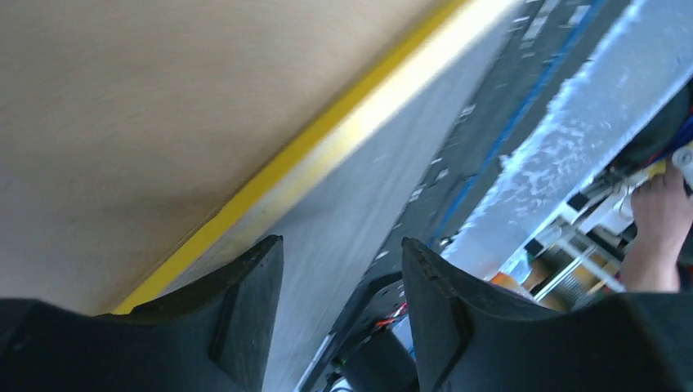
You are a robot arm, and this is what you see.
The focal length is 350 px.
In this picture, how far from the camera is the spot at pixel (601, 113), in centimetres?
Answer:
34.4 cm.
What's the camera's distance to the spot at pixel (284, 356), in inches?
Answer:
10.8 in or so.
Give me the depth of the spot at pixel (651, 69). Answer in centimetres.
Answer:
Estimated at 34.6 cm.
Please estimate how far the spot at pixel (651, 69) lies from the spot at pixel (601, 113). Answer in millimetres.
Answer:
68 mm or so.
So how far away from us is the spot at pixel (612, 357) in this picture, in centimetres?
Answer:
Its depth is about 3.6 cm.
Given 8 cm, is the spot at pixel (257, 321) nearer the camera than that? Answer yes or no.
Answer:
no
